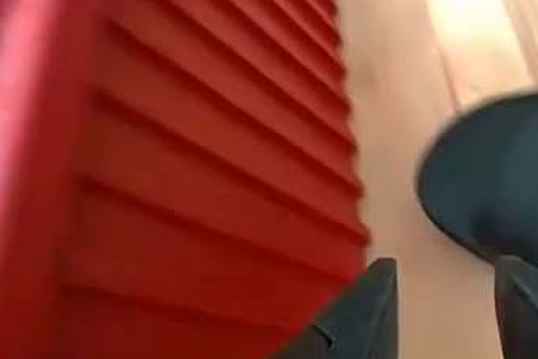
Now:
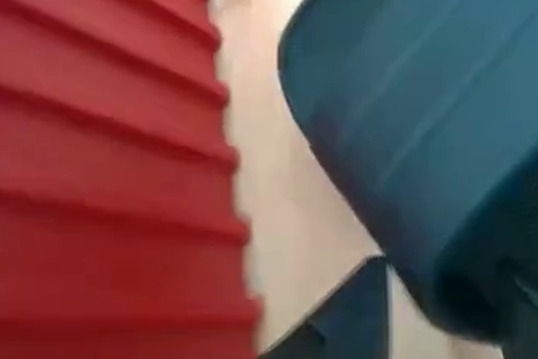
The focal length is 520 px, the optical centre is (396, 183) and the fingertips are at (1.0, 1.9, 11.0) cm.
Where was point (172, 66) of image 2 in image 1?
[325, 163]
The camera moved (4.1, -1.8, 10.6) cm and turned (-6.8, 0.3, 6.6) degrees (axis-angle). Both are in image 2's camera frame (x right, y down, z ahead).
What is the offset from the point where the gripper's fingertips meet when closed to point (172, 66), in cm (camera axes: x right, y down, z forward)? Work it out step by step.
Same point in image 1: (325, 163)
Lens distortion: small
Without the rotation = (325, 163) rotated by (6.8, -0.3, -6.6) degrees = (316, 109)
Disparity in x = 316 - 172 = 144 px
Pixels from centre = 316 - 396 = -80 px
Depth = (focal length · move right - pixels from centre · move ahead) / disparity = (520 · 4.1 - (-80) · 10.6) / 144 = (2132 - (-848)) / 144 = 2980 / 144 = 20.7 cm
Right of the camera = (x - centre x) · depth / focal length = (172 - 396) · 20.7 / 520 = -8.9 cm
Down from the camera = (y - centre y) · depth / focal length = (66 - 183) · 20.7 / 520 = -4.7 cm
From the fingertips = (right, down, depth) - fingertips = (-8.9, -4.7, 20.7) - (1.0, 1.9, 11.0) = (-9.9, -6.6, 9.7) cm
Would closing now pinch that exact spot? no
